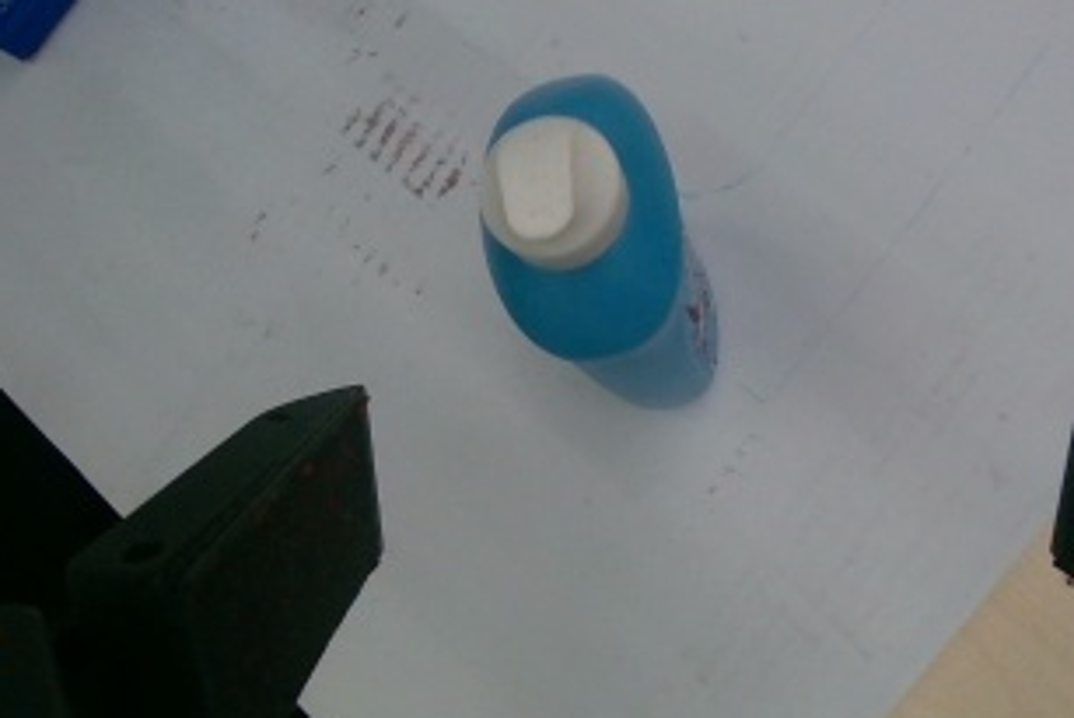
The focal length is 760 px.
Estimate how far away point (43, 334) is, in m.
0.41
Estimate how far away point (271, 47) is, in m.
0.41
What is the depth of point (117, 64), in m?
0.42
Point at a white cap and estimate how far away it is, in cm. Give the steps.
Pixel: (554, 204)
Edges: (536, 265), (573, 119)
Size in pixels = √((573 − 536)² + (265 − 119)²) = 151 px
Actual size ≈ 3.4 cm
Depth = focal length × actual size / size in pixels = 760 × 3.4 / 151 = 17.1 cm
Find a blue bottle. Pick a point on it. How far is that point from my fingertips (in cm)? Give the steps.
Where the fingertips would meet: at (702, 418), depth ≈ 11.2 cm
Blue bottle: at (596, 264), depth ≈ 17.8 cm
Forward = object depth − fingertip depth = 17.8 − 11.2 = 6.6 cm
Right of the fingertips ≈ -2.0 cm
Down from the fingertips ≈ -3.2 cm
Total distance = √(forward² + right² + down²) = √(6.6² + (-2.0)² + (-3.2)²) = 7.6 cm
